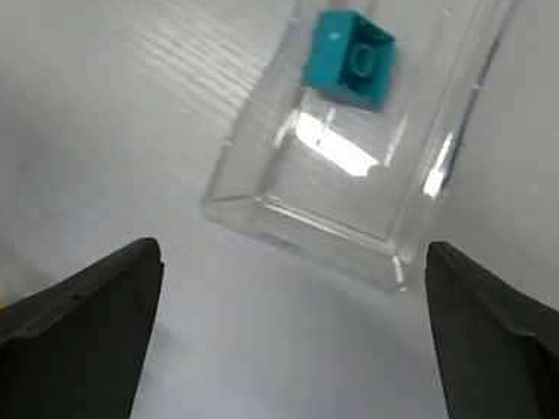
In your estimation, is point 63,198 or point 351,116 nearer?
point 351,116

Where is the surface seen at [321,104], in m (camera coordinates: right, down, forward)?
(0.020, -0.048, 0.267)

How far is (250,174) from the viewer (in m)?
0.274

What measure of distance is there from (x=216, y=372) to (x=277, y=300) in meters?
0.045

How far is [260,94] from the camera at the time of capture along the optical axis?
0.890ft

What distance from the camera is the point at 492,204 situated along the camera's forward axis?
25.6 cm

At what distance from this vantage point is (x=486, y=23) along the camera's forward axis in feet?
0.830

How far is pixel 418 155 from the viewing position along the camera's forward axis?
26.1 cm

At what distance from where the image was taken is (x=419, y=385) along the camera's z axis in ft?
0.866

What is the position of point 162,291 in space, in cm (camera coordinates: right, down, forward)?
(-5.5, 3.9, 28.3)

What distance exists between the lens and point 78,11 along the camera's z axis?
0.285 meters

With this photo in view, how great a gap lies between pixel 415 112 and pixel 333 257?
7.6 cm

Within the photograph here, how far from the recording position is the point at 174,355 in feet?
0.928

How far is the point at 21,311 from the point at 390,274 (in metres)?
0.189

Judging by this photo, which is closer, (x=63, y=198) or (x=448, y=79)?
(x=448, y=79)

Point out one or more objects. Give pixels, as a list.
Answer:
- clear container (396, 67)
